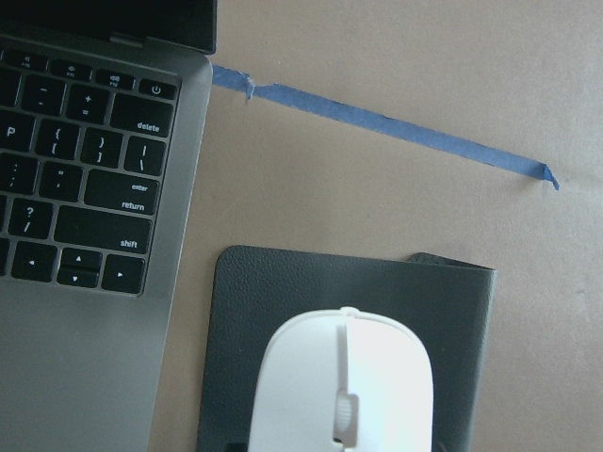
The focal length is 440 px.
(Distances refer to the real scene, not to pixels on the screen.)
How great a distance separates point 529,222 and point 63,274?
25.1 centimetres

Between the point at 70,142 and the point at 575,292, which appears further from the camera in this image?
the point at 575,292

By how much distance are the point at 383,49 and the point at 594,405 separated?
0.815 ft

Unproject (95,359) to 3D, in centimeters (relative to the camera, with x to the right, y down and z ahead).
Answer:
(-9.5, 6.0, 20.1)

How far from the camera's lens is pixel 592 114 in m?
0.269

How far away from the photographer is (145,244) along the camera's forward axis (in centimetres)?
20.6

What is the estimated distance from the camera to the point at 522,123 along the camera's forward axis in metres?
0.258

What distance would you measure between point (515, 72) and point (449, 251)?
0.114 metres

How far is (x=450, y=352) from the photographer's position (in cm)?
23.1

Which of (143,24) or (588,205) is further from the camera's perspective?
(588,205)

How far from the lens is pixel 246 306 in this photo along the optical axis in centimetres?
22.2

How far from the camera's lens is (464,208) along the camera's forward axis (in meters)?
0.250

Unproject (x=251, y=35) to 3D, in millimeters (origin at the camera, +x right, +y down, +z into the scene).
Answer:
(-26, -100, 225)

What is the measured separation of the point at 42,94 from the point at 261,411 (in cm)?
16.9

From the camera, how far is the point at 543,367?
0.260 m

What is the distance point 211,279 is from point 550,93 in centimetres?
22.6

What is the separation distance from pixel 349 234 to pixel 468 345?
0.085 metres

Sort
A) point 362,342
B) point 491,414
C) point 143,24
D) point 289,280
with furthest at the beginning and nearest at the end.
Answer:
point 491,414
point 289,280
point 143,24
point 362,342

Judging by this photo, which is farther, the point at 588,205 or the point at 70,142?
the point at 588,205

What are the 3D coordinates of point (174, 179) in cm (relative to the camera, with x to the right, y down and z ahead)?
(-6.1, -2.3, 20.9)

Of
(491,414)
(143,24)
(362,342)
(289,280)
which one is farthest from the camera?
(491,414)

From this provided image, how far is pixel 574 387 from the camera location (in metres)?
0.265

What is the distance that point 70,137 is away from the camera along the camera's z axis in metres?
0.199
